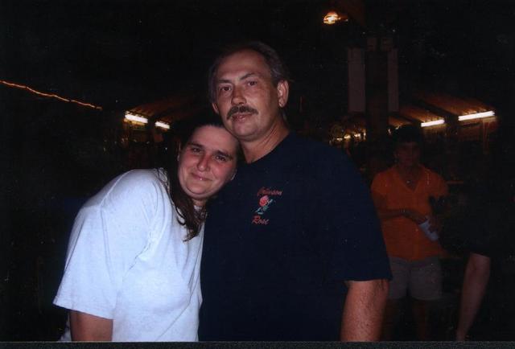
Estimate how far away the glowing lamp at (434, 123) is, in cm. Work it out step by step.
Edges: (420, 125), (444, 121)
Physical span ≈ 16.6 cm
Span in the image = sqrt((444 - 420)^2 + (125 - 121)^2) = 24 px
Focal length ≈ 400 px
Distance = focal length * physical span / span in the image = 400 * 16.6 / 24 = 276.7 cm
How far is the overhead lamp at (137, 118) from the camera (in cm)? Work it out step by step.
Edges: (124, 115), (147, 121)
Physical span ≈ 17.0 cm
Span in the image = sqrt((147 - 124)^2 + (121 - 115)^2) = 24 px
Distance = focal length * physical span / span in the image = 400 * 17.0 / 24 = 283.3 cm
